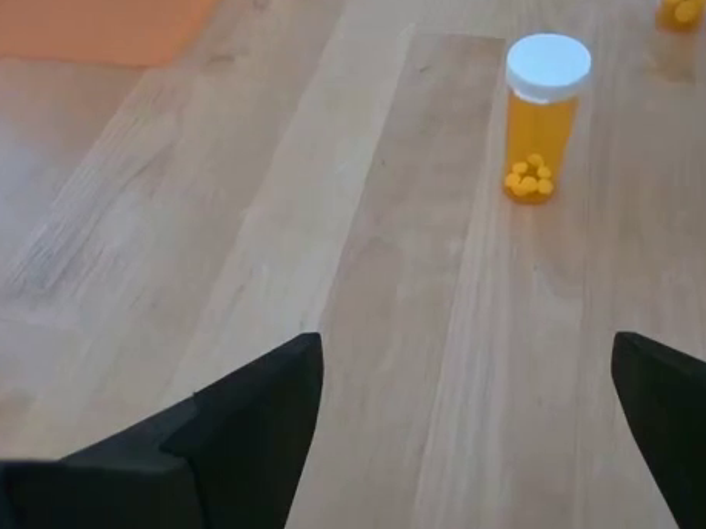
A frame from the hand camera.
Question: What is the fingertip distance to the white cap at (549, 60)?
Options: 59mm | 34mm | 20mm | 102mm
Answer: 102mm

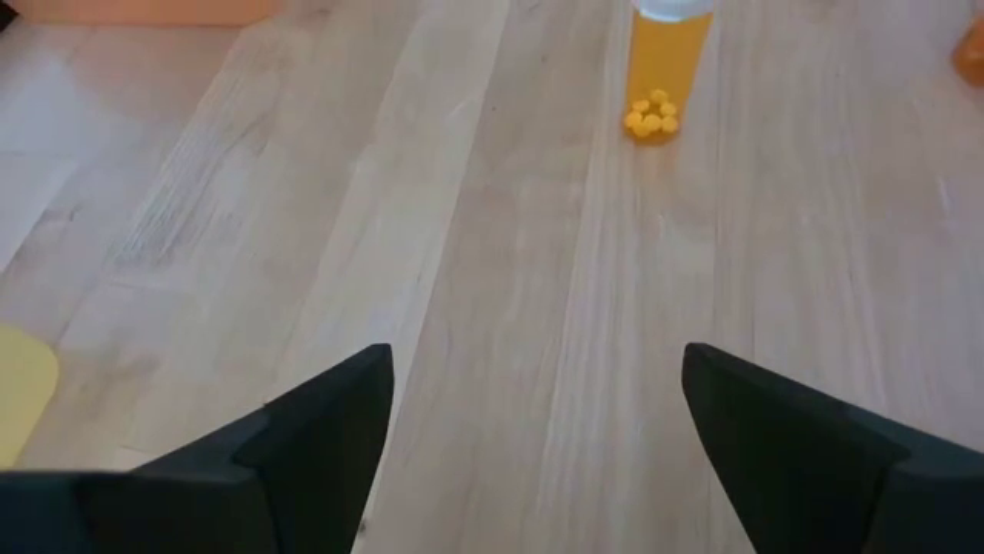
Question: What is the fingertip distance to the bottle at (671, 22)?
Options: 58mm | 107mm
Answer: 107mm

